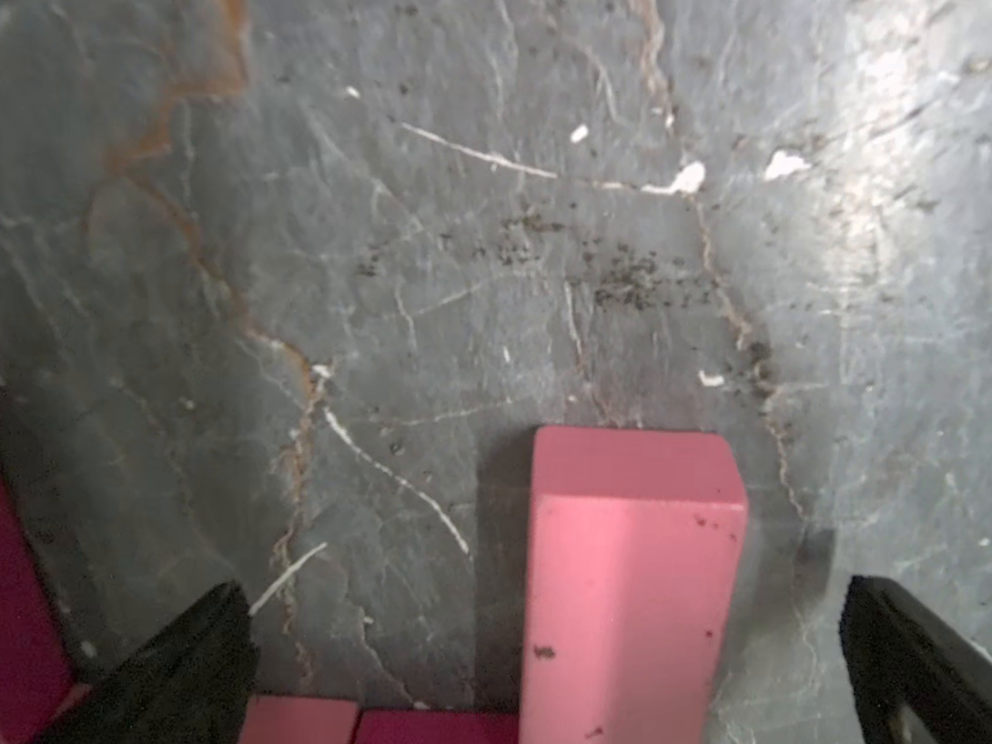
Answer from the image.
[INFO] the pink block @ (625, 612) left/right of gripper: Right.
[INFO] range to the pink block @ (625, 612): 8.6 cm.
